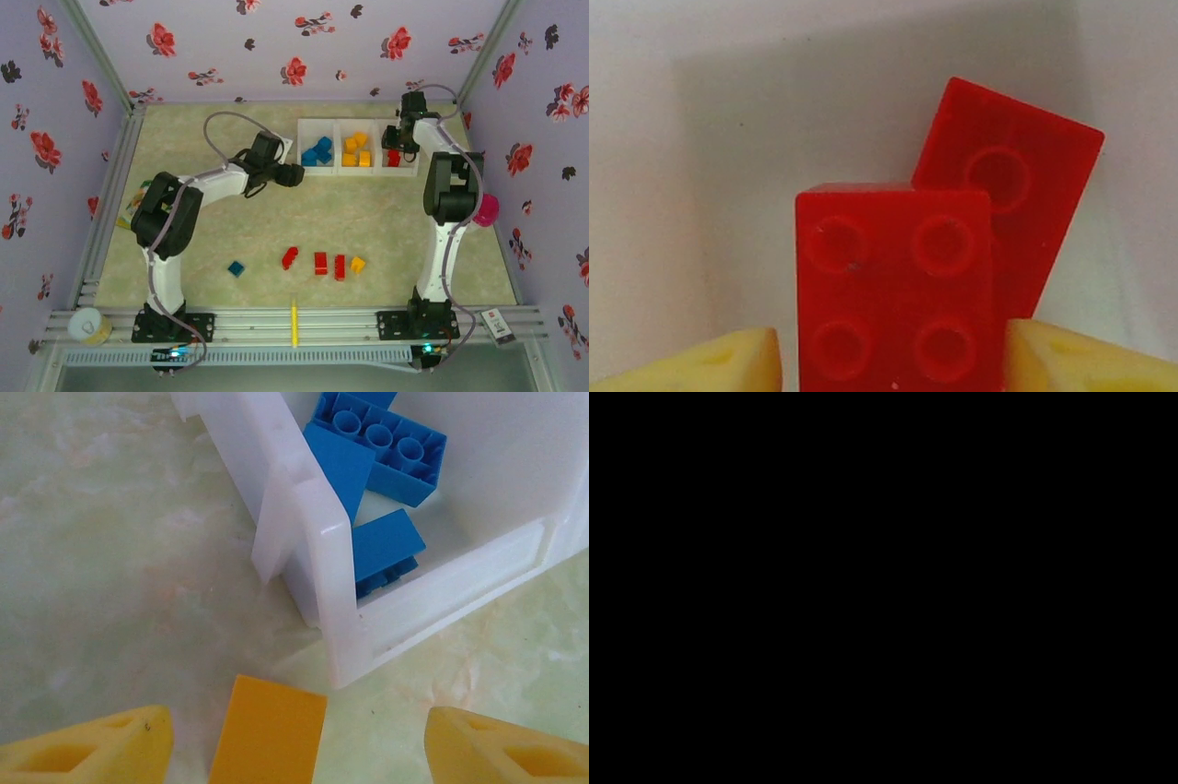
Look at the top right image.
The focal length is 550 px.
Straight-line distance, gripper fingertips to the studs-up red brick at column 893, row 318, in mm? 11
